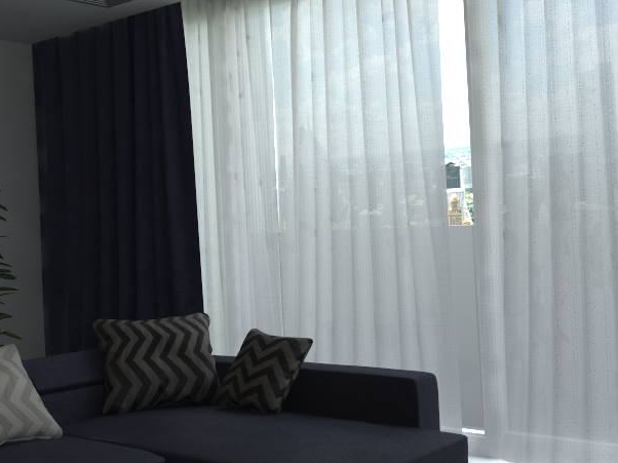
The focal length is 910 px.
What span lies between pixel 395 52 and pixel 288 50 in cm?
72

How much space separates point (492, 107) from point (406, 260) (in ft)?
2.96

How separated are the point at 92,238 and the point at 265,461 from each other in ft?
10.4

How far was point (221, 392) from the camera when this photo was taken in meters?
4.26

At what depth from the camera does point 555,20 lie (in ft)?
13.0

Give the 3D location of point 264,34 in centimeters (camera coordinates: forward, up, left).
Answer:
(516, 113, 26)

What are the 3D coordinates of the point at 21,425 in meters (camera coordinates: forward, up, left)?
(3.71, -0.79, 1.17)

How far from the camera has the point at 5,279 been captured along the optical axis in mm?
6257

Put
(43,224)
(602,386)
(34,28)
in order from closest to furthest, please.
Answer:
(602,386)
(34,28)
(43,224)

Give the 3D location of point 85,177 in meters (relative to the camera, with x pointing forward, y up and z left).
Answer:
(6.09, 0.37, 1.50)

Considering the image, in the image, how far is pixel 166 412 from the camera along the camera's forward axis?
13.8 ft

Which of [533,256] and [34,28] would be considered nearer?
[533,256]

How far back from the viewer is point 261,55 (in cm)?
517

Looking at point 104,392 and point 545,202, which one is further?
point 104,392

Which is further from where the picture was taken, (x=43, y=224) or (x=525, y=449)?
(x=43, y=224)

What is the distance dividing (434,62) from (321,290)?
4.52ft

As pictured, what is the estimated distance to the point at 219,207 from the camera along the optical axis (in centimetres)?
538

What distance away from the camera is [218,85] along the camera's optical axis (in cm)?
538

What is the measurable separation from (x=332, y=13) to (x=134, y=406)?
7.42ft

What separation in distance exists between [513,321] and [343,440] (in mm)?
1090

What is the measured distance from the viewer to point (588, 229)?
12.9ft

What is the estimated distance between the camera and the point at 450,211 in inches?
179

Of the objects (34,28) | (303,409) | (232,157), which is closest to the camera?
(303,409)
